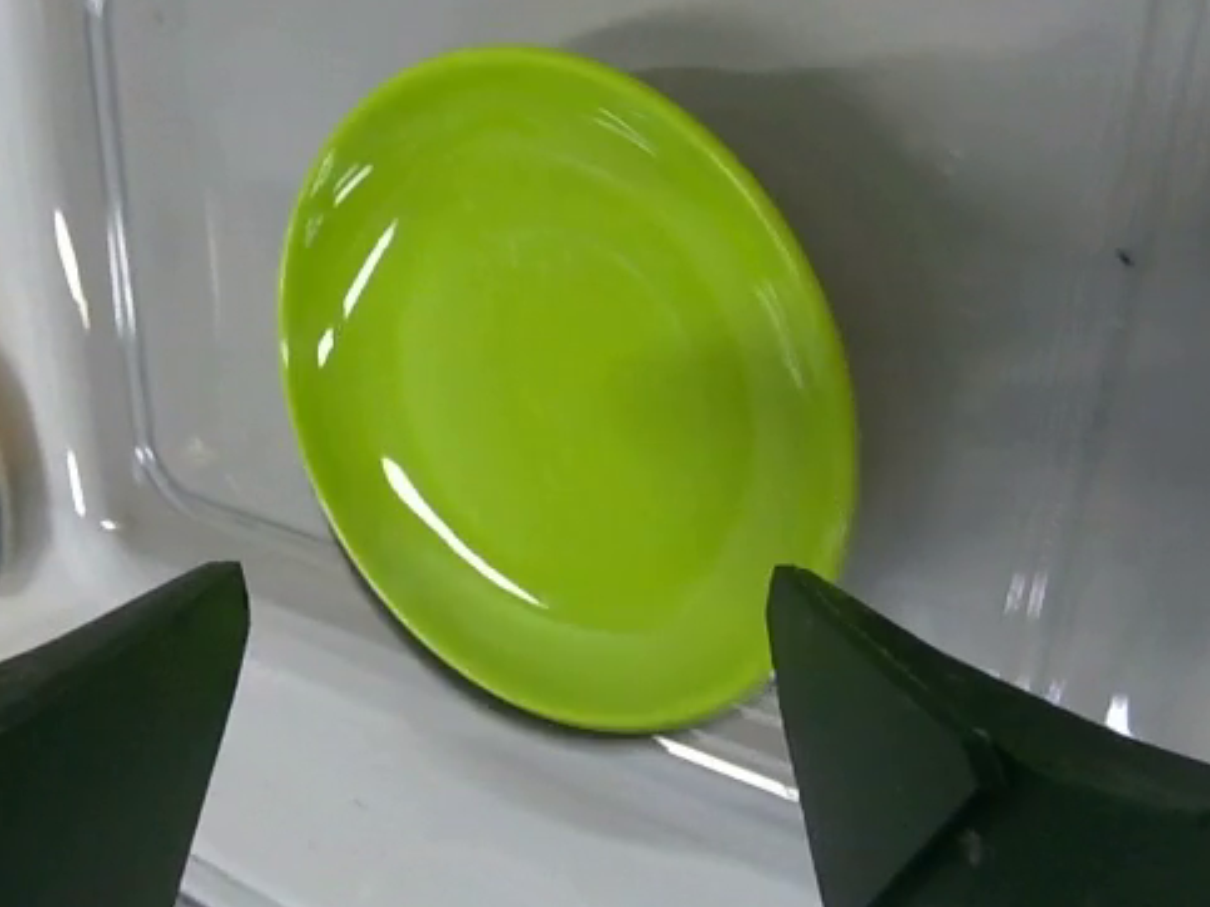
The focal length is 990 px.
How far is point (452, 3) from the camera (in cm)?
24.6
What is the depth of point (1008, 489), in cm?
20.8
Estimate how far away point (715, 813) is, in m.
0.27
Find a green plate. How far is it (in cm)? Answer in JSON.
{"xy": [572, 394], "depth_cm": 22.8}
